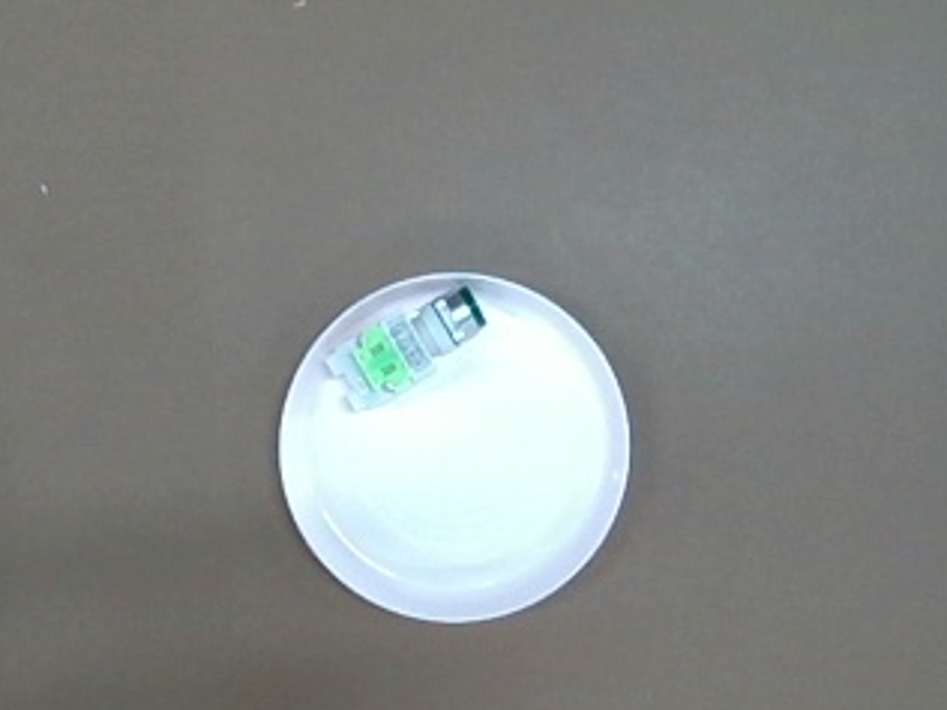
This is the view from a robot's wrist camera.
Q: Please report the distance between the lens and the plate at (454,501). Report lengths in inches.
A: Roughly 24.8in
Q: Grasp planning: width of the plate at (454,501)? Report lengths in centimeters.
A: Roughly 18.4cm
